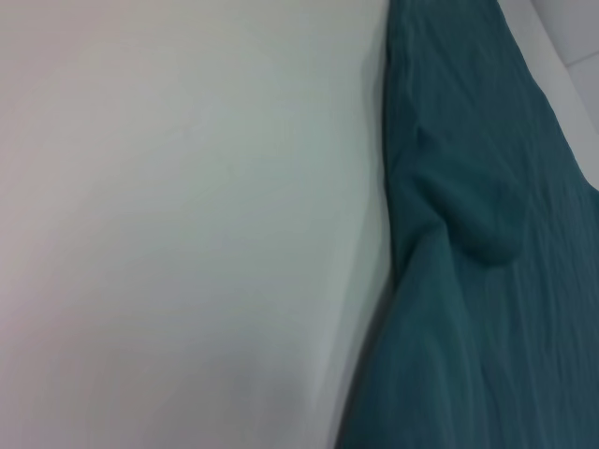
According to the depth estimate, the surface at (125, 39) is 18.1 cm from the camera.
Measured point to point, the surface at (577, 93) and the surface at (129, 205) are 105.9 cm apart.
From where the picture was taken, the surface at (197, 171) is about 18.8 cm away.
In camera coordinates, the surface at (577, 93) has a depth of 103.2 cm.
